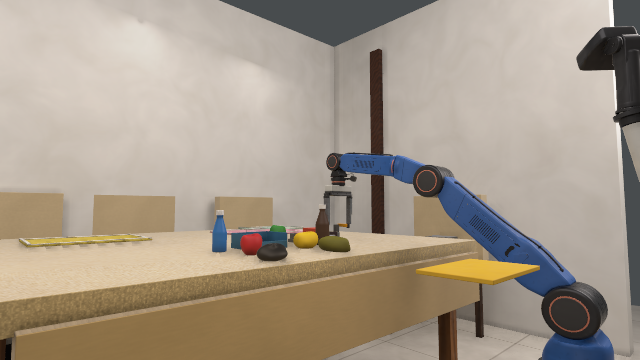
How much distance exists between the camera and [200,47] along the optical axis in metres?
3.144

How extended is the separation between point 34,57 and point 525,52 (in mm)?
3330

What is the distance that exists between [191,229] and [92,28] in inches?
62.99

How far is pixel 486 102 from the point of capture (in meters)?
2.932

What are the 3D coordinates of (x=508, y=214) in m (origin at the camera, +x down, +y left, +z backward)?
(0.255, -1.392, -2.771)

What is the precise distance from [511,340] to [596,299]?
1.751 meters

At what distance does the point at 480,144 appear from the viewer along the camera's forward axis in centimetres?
295.0

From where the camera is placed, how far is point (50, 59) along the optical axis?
2.431m

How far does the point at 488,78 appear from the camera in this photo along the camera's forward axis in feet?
9.611

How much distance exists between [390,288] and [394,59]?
2.863 metres

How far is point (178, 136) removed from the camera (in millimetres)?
2975

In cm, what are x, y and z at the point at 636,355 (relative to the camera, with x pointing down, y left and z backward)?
(105.5, -190.3, -225.6)

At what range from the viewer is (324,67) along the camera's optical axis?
412.4 cm

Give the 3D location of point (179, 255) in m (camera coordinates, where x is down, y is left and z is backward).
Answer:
(0.236, 0.440, -1.174)

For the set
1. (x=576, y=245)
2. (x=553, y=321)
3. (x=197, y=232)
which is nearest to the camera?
(x=553, y=321)

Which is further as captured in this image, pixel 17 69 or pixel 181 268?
pixel 17 69

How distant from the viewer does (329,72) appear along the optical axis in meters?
4.172

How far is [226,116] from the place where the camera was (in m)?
3.273

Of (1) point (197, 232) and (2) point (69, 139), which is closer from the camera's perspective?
(1) point (197, 232)

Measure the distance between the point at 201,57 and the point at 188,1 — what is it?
457 mm

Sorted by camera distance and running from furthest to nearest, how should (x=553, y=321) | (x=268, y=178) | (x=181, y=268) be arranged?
(x=268, y=178) → (x=553, y=321) → (x=181, y=268)

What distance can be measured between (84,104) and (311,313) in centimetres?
237.6

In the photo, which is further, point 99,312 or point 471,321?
point 471,321
